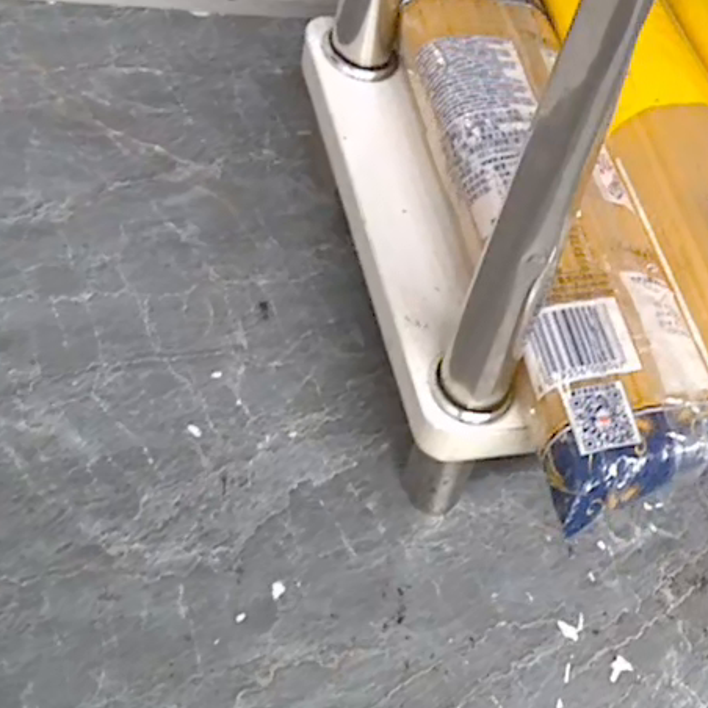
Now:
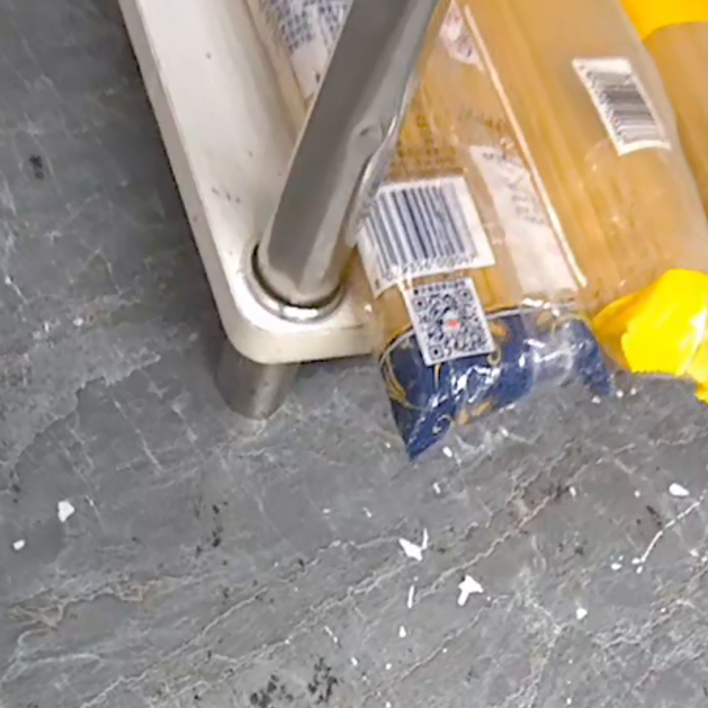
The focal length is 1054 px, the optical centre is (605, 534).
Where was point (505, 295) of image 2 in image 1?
[650, 395]
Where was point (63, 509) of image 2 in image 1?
[276, 589]
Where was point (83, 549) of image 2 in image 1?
[291, 622]
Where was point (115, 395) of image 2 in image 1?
[320, 495]
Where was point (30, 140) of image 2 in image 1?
[259, 289]
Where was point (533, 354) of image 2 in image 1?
[675, 446]
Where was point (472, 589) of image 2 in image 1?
[623, 668]
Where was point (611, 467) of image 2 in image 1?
out of view
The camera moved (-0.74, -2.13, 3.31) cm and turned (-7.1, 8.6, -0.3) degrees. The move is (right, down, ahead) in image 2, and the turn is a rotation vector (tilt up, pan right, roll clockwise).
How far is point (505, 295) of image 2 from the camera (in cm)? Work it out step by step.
Match in image 1: (650, 395)
Lens distortion: small, but non-square pixels can throw off triangulation
Depth by eye: about 31.4 cm
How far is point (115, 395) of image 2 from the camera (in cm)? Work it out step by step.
Match in image 1: (320, 495)
Lens distortion: small, but non-square pixels can throw off triangulation
Depth by eye: about 34.6 cm
